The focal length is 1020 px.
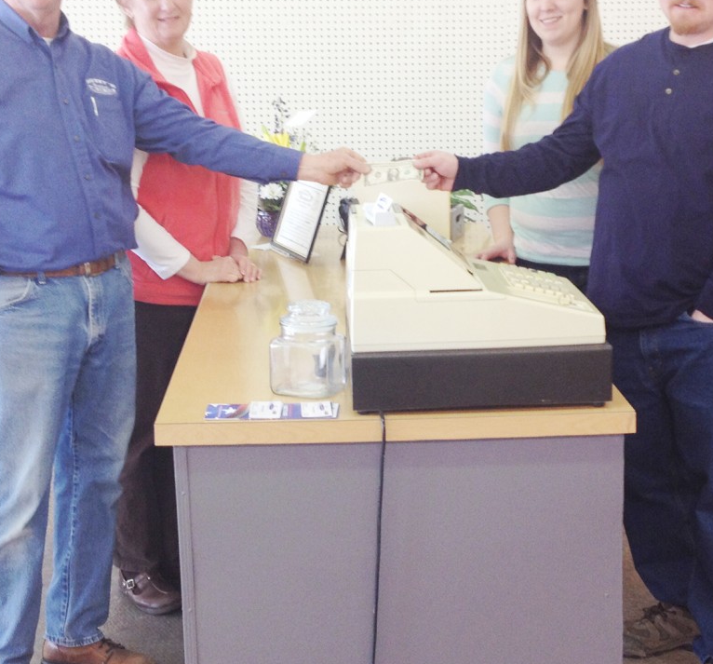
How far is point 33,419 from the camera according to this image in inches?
85.4

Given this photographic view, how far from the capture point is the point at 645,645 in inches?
102

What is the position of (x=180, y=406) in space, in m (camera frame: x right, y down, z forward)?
(-0.31, 0.13, 1.80)

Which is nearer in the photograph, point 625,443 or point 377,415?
point 377,415

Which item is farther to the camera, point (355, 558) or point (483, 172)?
point (483, 172)

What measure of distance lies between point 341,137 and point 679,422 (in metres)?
2.20

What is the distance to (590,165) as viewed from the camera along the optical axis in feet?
8.09

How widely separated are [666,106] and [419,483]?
95cm

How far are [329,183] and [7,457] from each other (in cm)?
97

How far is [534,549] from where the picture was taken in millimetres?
1806

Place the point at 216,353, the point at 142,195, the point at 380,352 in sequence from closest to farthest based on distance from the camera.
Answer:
the point at 380,352, the point at 216,353, the point at 142,195

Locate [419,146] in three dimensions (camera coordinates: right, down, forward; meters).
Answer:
(0.26, -0.76, 4.15)

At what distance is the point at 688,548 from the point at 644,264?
31.8 inches

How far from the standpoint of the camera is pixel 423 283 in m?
1.73

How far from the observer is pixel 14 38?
210 cm

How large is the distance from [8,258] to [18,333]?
157 mm

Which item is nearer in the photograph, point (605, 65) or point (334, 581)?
point (334, 581)

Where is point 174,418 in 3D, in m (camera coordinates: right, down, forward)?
(-0.31, 0.15, 1.74)

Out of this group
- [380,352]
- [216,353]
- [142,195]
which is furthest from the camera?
[142,195]

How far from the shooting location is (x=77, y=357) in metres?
2.23

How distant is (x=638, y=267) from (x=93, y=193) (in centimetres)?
117

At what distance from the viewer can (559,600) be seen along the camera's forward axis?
1822 millimetres

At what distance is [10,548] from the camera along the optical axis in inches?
87.5
